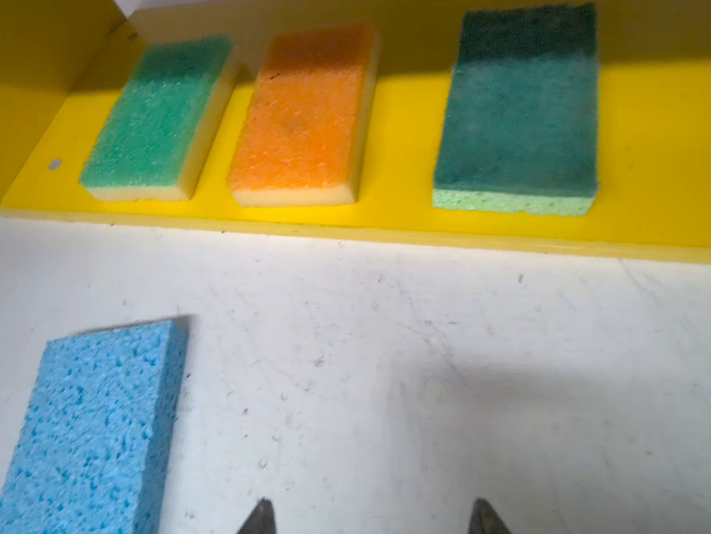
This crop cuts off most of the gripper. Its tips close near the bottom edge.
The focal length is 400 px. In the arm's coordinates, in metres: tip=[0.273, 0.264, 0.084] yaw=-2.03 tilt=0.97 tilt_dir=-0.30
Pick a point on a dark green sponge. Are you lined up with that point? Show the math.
Dark green sponge: at (518, 104)
Spot straight below the gripper: (411, 518)
Error right in the picture ≈ 0.064 m
Error up in the picture ≈ 0.163 m
Picture right, in the arm's axes = (cos(yaw), sin(yaw)) = (cos(-2.03), sin(-2.03)) = (-0.443, -0.896)
Picture up, in the arm's axes = (-sin(yaw), cos(yaw)) = (0.896, -0.443)
Move = error right * picture right + error up * picture up = 0.064 * (-0.443, -0.896) + 0.163 * (0.896, -0.443) = (0.118, -0.130) m
New position = tip + move = (0.273, 0.264) + (0.118, -0.130) = (0.391, 0.134) m
Length of the move = sqrt(0.118^2 + (-0.130)^2) = 0.176 m
Lined up (within 0.02 m)? 0.176 >= 0.02, so no
